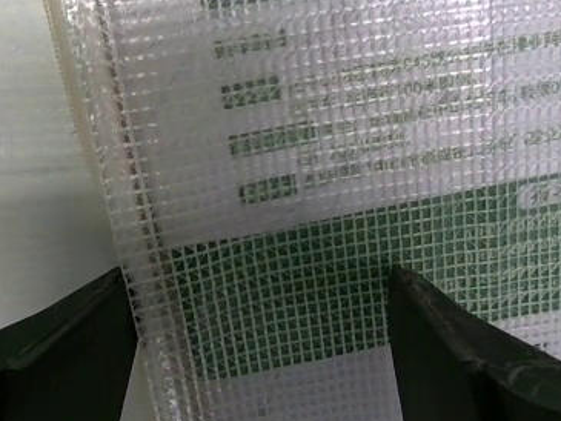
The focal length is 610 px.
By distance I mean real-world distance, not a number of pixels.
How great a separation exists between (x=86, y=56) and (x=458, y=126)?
0.293 ft

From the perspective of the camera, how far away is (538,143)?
5.97 inches

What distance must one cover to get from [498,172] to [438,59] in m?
0.034

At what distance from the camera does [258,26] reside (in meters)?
0.136

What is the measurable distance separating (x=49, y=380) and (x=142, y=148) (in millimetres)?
63

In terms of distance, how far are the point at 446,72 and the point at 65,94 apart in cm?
8.9

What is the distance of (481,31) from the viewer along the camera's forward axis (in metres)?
0.142

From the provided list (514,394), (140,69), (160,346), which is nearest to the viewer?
(514,394)

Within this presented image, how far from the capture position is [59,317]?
0.351 feet

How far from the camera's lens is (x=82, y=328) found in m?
0.109

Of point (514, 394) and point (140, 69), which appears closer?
point (514, 394)

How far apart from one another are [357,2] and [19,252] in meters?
0.101

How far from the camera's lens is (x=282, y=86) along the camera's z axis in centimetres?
14.0

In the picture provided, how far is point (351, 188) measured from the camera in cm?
15.0

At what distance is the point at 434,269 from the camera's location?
6.27 inches

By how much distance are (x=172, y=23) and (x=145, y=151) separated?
3.0 centimetres

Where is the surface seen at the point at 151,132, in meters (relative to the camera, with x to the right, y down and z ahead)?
(-0.030, -0.018, 0.141)

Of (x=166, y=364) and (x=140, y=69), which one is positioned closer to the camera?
(x=140, y=69)

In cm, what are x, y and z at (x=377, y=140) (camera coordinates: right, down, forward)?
(2.4, -1.7, 14.7)

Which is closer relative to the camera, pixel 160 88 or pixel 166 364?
pixel 160 88

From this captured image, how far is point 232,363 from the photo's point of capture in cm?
16.0

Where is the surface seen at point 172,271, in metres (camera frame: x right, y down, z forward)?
(-0.027, 0.015, 0.151)

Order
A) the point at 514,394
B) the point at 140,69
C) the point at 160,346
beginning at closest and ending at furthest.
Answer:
1. the point at 514,394
2. the point at 140,69
3. the point at 160,346
